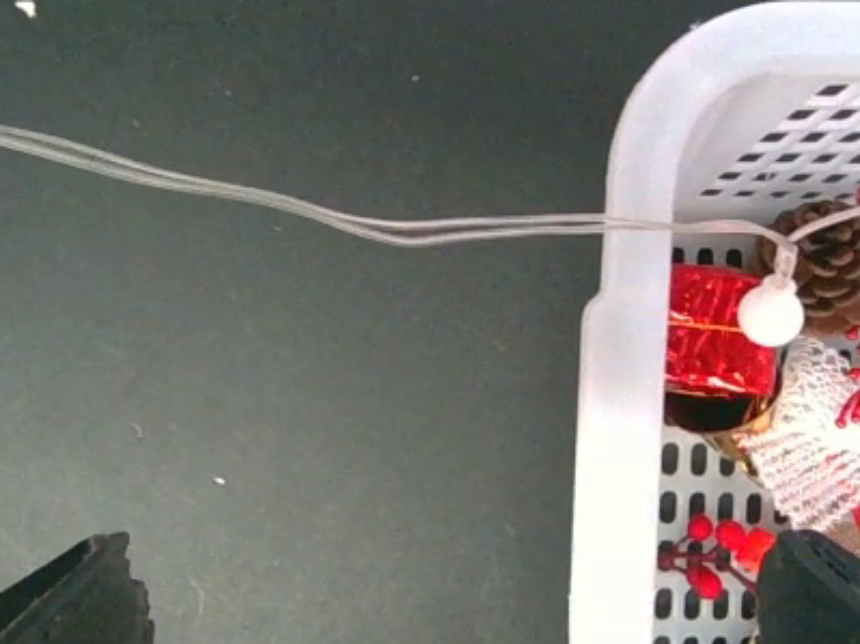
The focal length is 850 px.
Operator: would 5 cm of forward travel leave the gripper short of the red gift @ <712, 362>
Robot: Yes.
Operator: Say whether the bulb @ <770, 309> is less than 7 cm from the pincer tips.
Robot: No.
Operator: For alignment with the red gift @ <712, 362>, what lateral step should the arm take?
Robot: In the left-right direction, the red gift @ <712, 362> is displaced from the claw by 7.2 cm right.
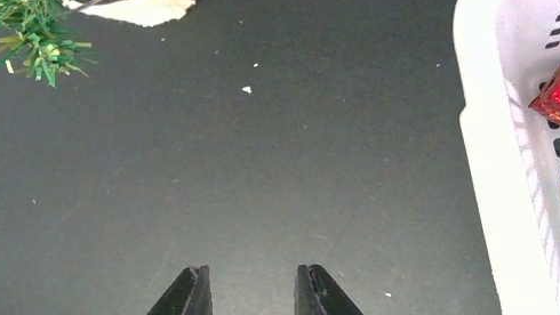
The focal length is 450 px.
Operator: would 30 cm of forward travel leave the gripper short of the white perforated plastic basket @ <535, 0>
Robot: No.
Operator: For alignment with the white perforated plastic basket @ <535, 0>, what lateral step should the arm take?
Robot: In the left-right direction, the white perforated plastic basket @ <535, 0> is displaced from the claw by 11.8 cm right.
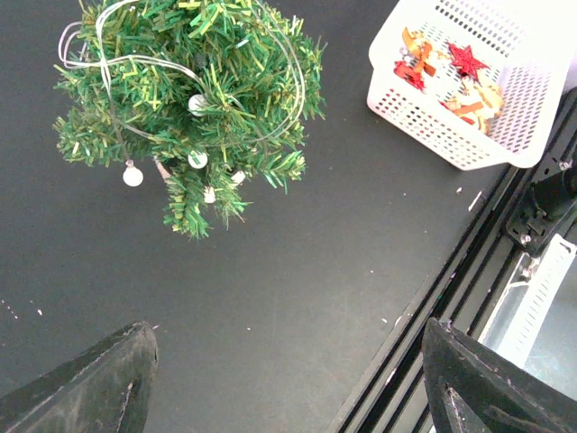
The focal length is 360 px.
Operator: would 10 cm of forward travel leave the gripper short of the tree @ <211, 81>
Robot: Yes.
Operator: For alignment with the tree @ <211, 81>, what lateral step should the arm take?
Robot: In the left-right direction, the tree @ <211, 81> is displaced from the claw by 5.3 cm left.
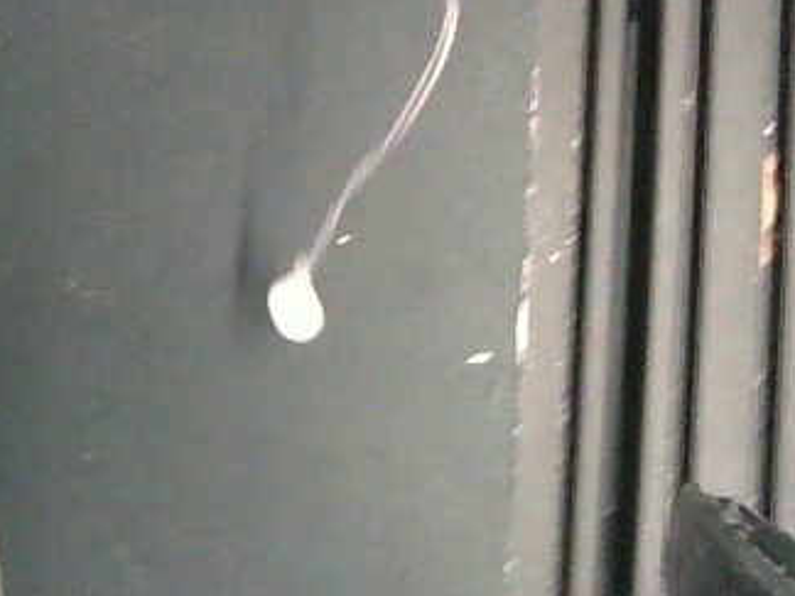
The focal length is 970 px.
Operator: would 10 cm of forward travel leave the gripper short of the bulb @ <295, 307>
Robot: Yes.
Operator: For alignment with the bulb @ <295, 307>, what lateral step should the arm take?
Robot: In the left-right direction, the bulb @ <295, 307> is displaced from the claw by 1.6 cm left.
